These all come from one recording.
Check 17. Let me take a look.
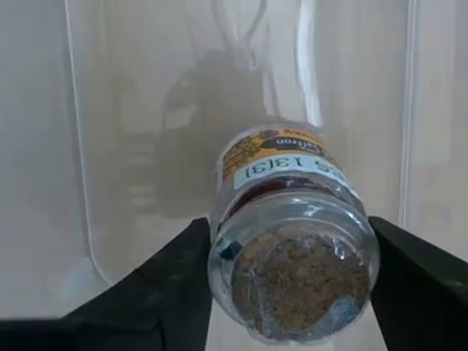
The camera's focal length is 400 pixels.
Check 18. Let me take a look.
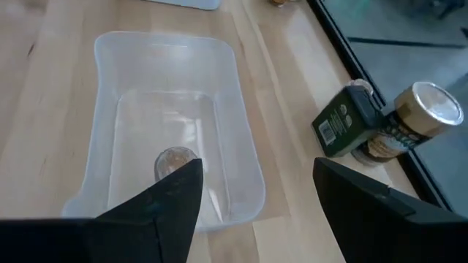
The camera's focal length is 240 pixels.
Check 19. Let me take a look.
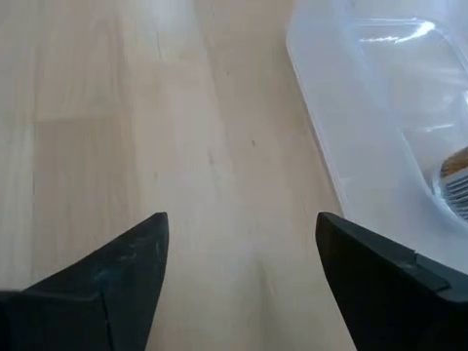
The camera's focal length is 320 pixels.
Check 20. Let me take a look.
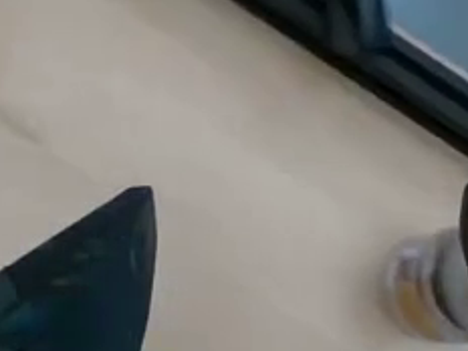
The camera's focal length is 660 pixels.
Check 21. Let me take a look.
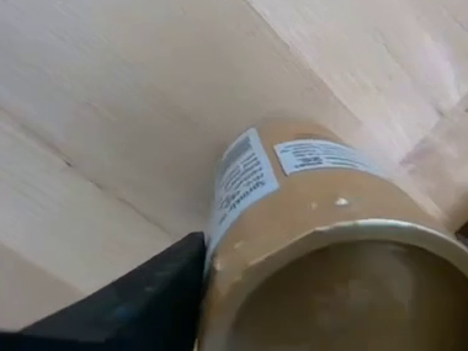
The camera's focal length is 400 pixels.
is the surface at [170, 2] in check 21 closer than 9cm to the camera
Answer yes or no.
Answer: No
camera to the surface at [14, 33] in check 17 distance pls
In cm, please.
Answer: 13.6cm
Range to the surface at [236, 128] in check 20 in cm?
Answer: 27.4cm
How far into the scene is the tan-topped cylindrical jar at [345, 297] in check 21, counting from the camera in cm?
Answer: 8.2cm
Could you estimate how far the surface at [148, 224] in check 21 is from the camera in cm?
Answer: 18.1cm
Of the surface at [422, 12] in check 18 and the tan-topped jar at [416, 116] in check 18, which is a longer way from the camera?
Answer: The surface at [422, 12] in check 18
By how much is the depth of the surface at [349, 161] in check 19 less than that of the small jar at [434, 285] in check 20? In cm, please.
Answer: 6.6cm
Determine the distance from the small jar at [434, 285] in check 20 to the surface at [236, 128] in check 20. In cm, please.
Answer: 9.8cm
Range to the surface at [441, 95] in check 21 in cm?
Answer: 17.2cm
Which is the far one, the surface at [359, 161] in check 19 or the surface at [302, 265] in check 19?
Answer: The surface at [359, 161] in check 19
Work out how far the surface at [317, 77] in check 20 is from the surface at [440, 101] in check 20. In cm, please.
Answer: 5.3cm
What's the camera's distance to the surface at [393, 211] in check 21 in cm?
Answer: 7.3cm
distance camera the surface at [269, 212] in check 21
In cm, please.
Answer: 8.1cm
